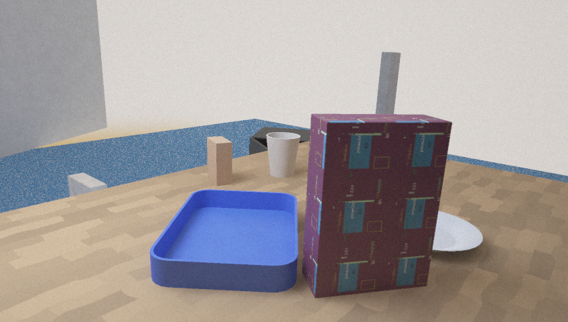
Give the depth of the tray located at 230,239 relative to the camera.
A: 13.7cm B: 28.9cm C: 6.5cm D: 61.1cm
D
What's the distance to the cup located at 282,153 from the camera position?
A: 91.7cm B: 39.3cm C: 60.0cm
A
Which is at less depth: pixel 473,235 or the box located at 220,160?
A: pixel 473,235 B: the box located at 220,160
A
What's the distance between the cup located at 282,153 and the box located at 220,160?
A: 30.5cm B: 15.5cm
B
The tray located at 230,239 to pixel 266,131, how far?
A: 316.3cm B: 645.8cm C: 1318.6cm D: 154.9cm
D
For this photo, is pixel 445,189 or pixel 410,121 closer to the camera?
A: pixel 410,121 B: pixel 445,189
A
